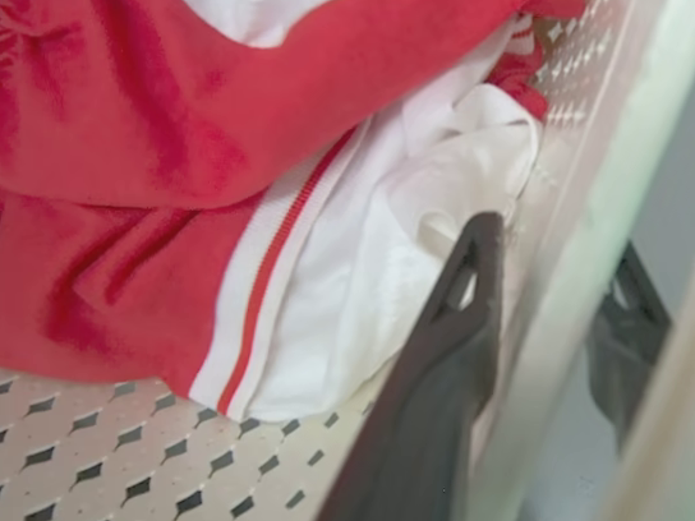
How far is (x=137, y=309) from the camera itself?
208 millimetres

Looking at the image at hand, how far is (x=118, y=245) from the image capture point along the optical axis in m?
0.208

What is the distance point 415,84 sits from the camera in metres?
0.174

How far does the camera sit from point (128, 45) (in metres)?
0.198
